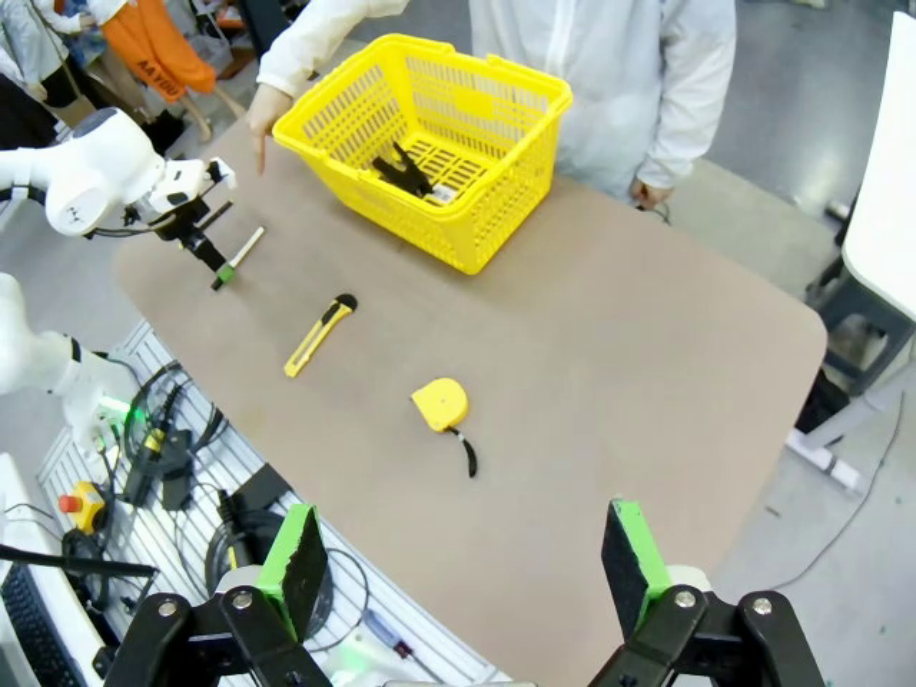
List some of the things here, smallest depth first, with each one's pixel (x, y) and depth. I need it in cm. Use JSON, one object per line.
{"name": "white table", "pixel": [76, 631], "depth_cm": 68.3}
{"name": "blue screwdriver", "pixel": [372, 620], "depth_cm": 68.3}
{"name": "yellow utility knife", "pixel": [342, 305], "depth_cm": 72.5}
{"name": "black clamp", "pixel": [411, 179], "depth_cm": 76.9}
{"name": "white table", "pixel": [146, 534], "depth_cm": 81.2}
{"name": "gray stool", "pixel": [836, 295], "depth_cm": 118.3}
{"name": "orange garment", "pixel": [142, 33], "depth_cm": 186.0}

